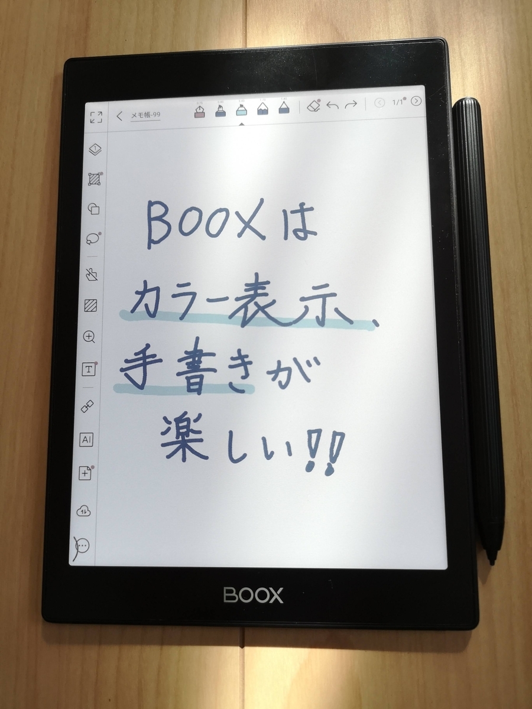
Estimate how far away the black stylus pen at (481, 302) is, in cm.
17.9
